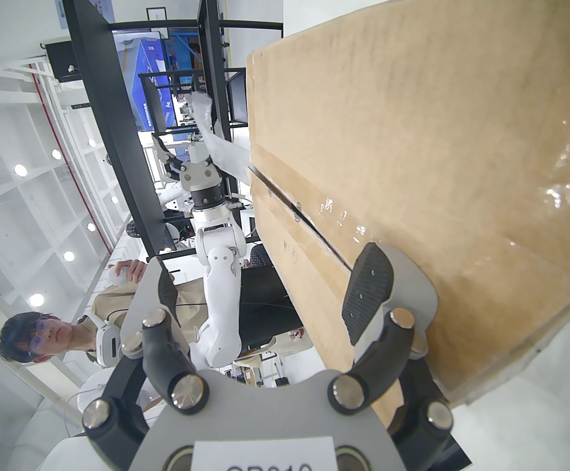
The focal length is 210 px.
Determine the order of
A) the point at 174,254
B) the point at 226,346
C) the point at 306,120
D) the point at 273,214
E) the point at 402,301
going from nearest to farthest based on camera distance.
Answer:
the point at 402,301 < the point at 306,120 < the point at 273,214 < the point at 226,346 < the point at 174,254

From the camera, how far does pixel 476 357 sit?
69 mm

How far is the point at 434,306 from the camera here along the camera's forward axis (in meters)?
0.077

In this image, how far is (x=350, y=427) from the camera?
0.049 m

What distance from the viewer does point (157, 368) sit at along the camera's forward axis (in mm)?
63

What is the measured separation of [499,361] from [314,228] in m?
0.126

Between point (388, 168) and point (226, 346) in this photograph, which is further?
point (226, 346)

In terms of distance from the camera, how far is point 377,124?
0.292 ft

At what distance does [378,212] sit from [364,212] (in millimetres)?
11

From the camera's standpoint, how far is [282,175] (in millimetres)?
209

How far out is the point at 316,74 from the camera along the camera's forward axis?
0.392 ft

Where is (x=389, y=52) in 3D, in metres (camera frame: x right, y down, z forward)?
(0.042, -0.070, 0.074)

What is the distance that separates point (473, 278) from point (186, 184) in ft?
1.427

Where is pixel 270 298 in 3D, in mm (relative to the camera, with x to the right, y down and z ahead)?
(-39, 259, 907)

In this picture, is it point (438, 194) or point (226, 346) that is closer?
point (438, 194)

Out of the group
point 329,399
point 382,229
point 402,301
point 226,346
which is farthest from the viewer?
point 226,346

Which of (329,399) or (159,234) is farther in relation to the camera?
(159,234)

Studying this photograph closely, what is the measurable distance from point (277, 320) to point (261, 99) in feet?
2.782

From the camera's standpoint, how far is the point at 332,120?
0.117m

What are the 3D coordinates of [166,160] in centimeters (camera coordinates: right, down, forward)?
(-21.0, -14.3, 39.0)

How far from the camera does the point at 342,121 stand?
0.110m

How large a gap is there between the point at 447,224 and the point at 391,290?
3.0cm

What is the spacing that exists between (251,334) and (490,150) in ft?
3.059
